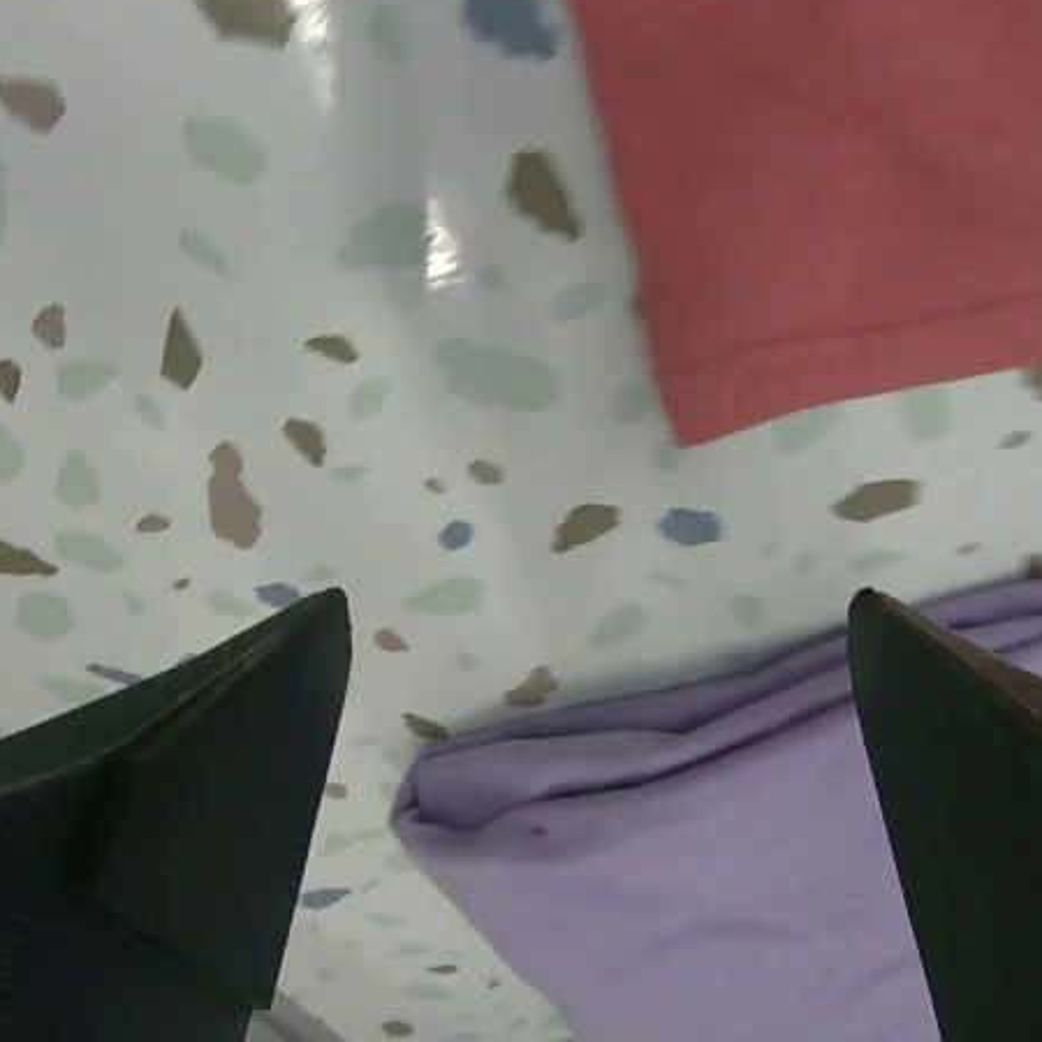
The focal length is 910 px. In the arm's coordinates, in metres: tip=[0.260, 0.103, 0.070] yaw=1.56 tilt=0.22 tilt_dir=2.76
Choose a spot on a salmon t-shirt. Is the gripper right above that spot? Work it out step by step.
Salmon t-shirt: at (918, 156)
Spot straight below the gripper: (574, 403)
Offset right in the image ≈ 0.064 m
Offset up in the image ≈ 0.054 m
Image right, in the arm's axes = (cos(yaw), sin(yaw)) = (cos(1.56), sin(1.56)) = (0.011, 1.000)
Image up, in the arm's axes = (-sin(yaw), cos(yaw)) = (-1.000, 0.011)
Move = offset right * image right + offset up * image up = 0.064 * (0.011, 1.000) + 0.054 * (-1.000, 0.011) = (-0.053, 0.065) m
Goal = tip + move = (0.260, 0.103) + (-0.053, 0.065) = (0.207, 0.168) m
Distance to move = sqrt((-0.053)^2 + 0.065^2) = 0.084 m
Lined up (within 0.02 m)? 0.084 >= 0.02, so no
